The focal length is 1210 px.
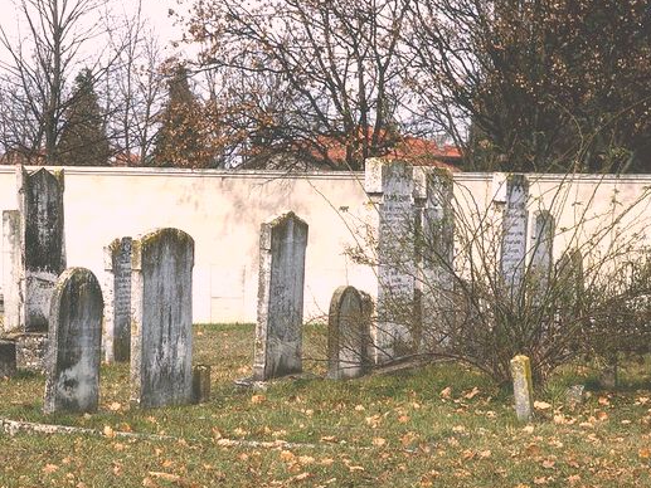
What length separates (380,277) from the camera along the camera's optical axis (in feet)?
45.5

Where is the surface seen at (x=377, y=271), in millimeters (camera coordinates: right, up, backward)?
(616, -323, -14487)

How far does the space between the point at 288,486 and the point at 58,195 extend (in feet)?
27.5

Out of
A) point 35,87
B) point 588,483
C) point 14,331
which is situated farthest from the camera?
point 35,87

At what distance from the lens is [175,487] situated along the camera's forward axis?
7.70m

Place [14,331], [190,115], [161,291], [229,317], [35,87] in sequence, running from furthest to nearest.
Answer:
[35,87]
[190,115]
[229,317]
[14,331]
[161,291]

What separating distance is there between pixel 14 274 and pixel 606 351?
24.9 feet

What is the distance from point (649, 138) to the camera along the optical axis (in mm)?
26078

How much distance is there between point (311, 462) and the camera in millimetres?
8318

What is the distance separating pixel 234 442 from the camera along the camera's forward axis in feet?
30.0

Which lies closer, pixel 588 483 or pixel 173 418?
pixel 588 483

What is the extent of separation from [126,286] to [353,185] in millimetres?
6975

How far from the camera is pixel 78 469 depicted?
815 centimetres

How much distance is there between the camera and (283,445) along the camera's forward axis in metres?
8.99

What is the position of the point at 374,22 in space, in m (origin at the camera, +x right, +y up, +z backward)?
(1.07, 4.85, -26.48)

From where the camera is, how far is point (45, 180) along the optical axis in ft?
49.6

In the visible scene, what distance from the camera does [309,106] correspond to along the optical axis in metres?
29.0

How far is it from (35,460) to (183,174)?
13948 mm

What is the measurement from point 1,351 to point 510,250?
6.34 metres

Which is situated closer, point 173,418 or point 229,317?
point 173,418

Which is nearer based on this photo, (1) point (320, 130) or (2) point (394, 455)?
(2) point (394, 455)

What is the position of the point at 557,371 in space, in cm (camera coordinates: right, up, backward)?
(244, -135, -1282)

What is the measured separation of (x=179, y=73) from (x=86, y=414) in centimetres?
1693
